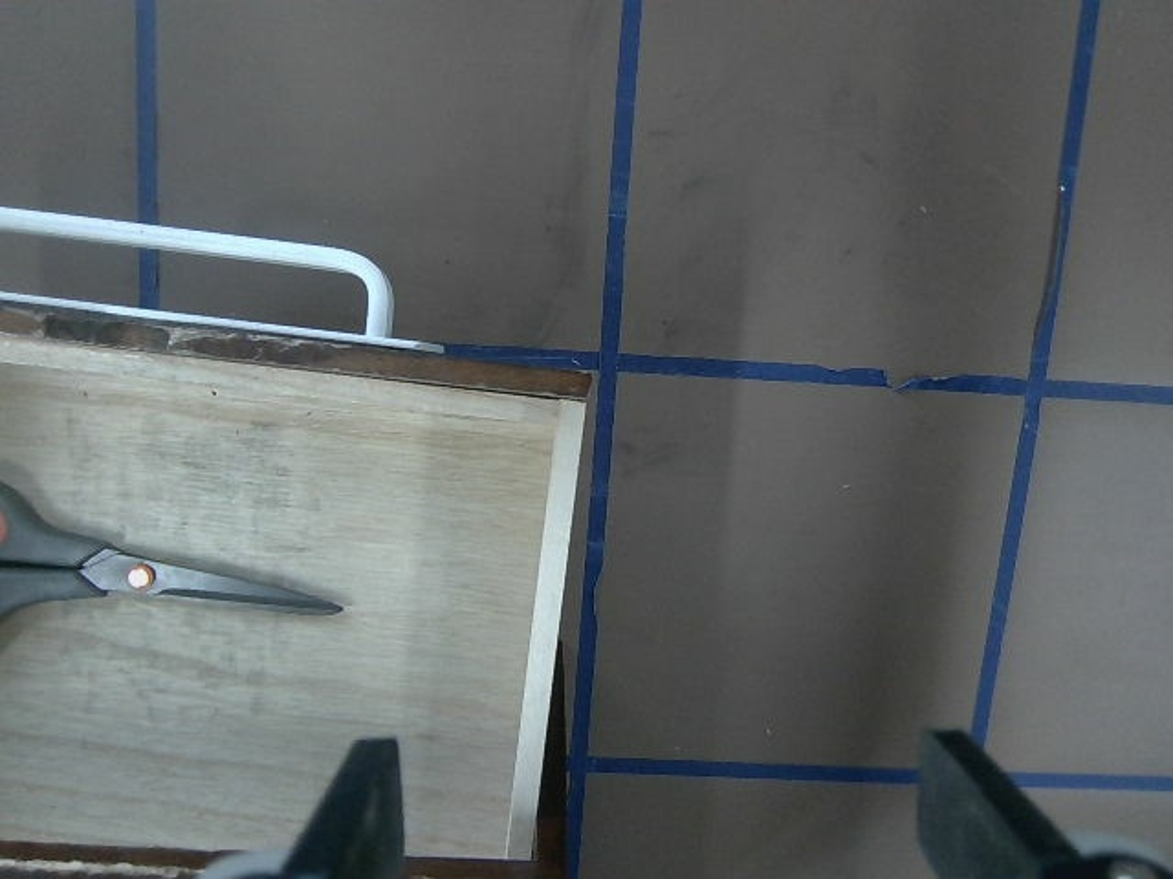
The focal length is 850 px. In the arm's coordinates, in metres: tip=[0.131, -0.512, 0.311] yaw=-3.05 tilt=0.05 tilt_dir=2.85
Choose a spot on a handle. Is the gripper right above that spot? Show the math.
Handle: at (99, 229)
Where the gripper would land: (592, 478)
Offset right in the picture ≈ -0.177 m
Offset up in the picture ≈ 0.121 m
Picture right, in the arm's axes = (cos(yaw), sin(yaw)) = (cos(-3.05), sin(-3.05)) = (-0.996, -0.091)
Picture up, in the arm's axes = (-sin(yaw), cos(yaw)) = (0.091, -0.996)
Move = offset right · picture right + offset up · picture up = -0.177 · (-0.996, -0.091) + 0.121 · (0.091, -0.996) = (0.187, -0.104) m
Goal = tip + move = (0.131, -0.512) + (0.187, -0.104) = (0.318, -0.616) m
Length of the move = √(0.187² + (-0.104)²) = 0.214 m
Lined up (within 0.02 m)? 0.214 ≥ 0.02, so no
